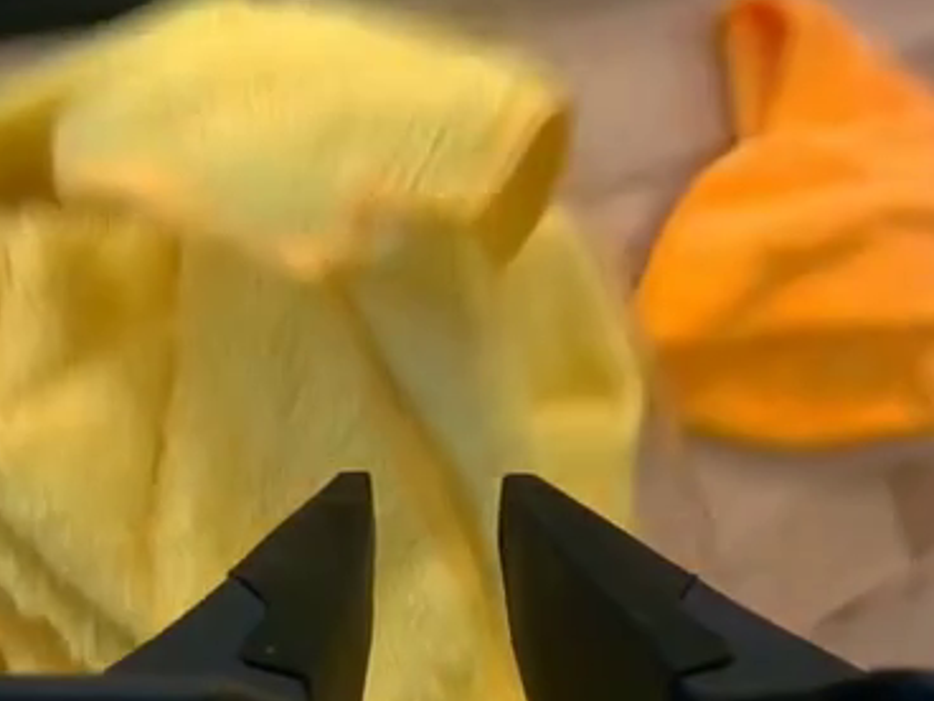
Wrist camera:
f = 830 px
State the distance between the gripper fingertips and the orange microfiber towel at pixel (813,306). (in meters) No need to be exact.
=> 0.25
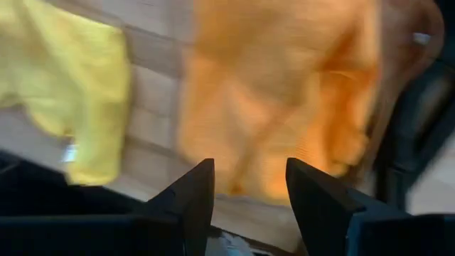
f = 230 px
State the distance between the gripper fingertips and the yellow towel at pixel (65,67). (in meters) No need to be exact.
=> 0.21
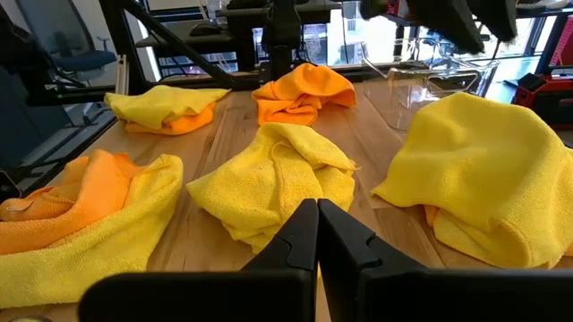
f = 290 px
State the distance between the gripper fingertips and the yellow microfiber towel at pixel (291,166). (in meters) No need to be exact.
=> 0.21
